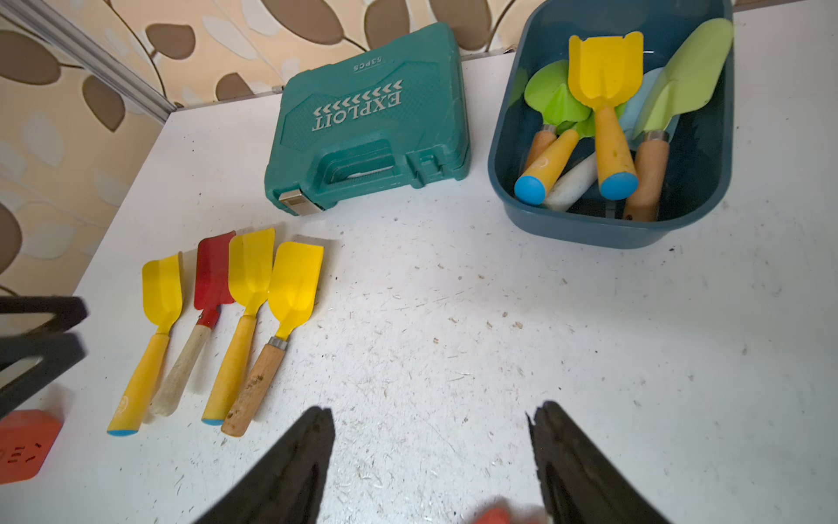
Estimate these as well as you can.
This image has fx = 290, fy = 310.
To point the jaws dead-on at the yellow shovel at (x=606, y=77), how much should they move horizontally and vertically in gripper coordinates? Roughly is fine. 0.17 m right, then 0.11 m up
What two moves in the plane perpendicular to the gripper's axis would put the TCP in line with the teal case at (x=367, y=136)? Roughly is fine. 0.07 m left, then 0.05 m up
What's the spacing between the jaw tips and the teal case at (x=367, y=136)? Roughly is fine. 0.29 m
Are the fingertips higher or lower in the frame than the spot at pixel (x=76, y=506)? higher
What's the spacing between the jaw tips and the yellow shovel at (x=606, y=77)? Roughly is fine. 0.34 m
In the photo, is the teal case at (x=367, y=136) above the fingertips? yes
